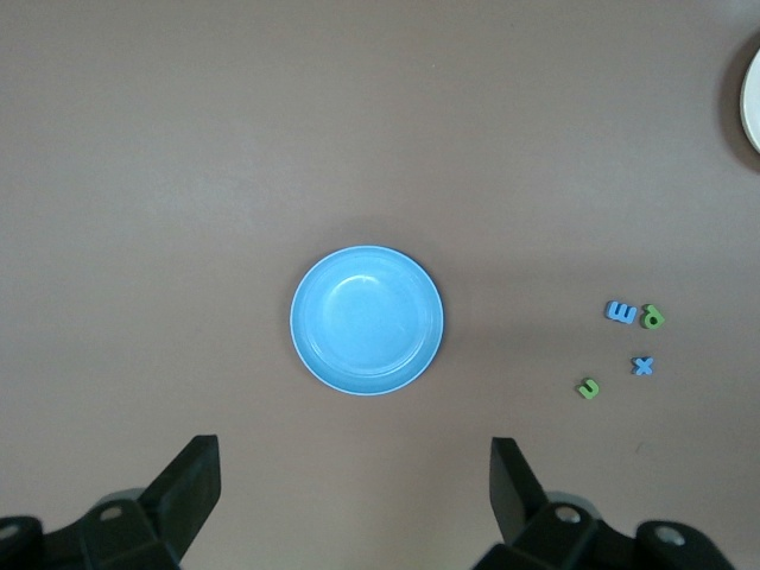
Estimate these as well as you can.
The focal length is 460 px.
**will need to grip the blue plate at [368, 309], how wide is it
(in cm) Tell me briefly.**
It's about 19.9 centimetres across.

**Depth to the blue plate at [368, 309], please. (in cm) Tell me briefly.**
61.9 centimetres.

